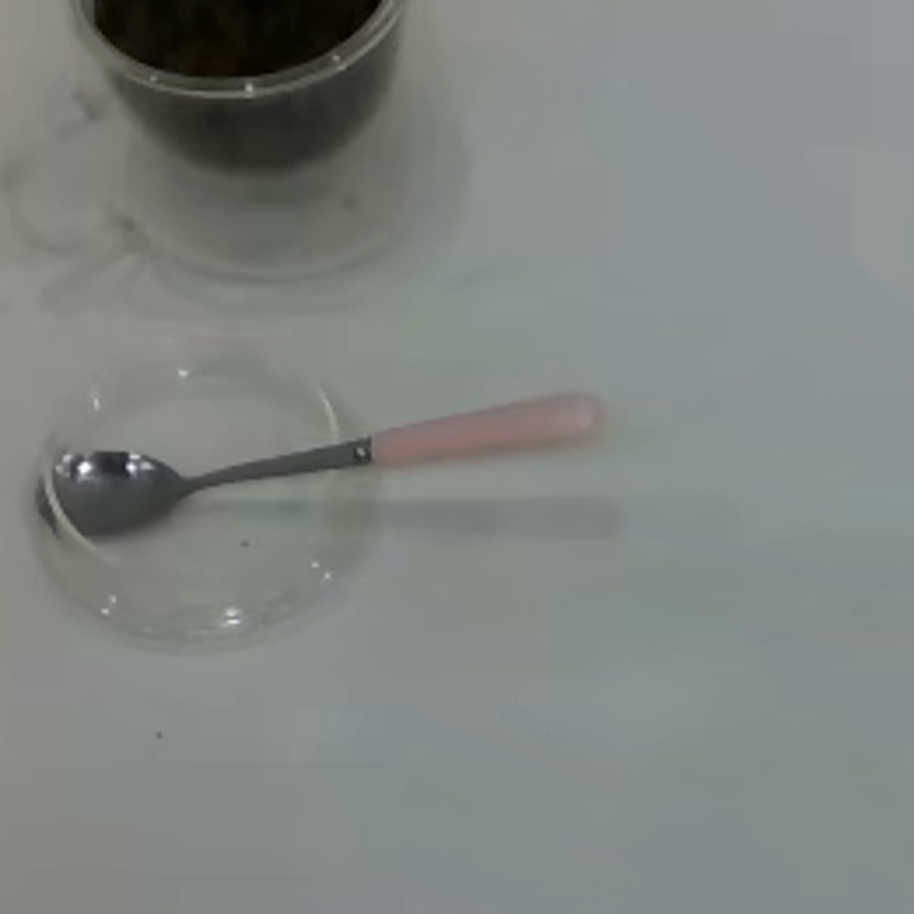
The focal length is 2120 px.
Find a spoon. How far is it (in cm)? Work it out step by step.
Location: (110, 495)
Opposite edges: (56, 499), (591, 435)
Apparent span = sqrt((591 - 56)**2 + (499 - 435)**2) = 539 px
True span ~ 13.7 cm
Depth = focal length * true span / apparent span = 2120 * 13.7 / 539 = 53.9 cm
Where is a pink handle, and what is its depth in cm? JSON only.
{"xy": [551, 421], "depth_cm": 52.2}
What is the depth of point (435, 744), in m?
0.508
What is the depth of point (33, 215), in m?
0.584
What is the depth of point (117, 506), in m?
0.539
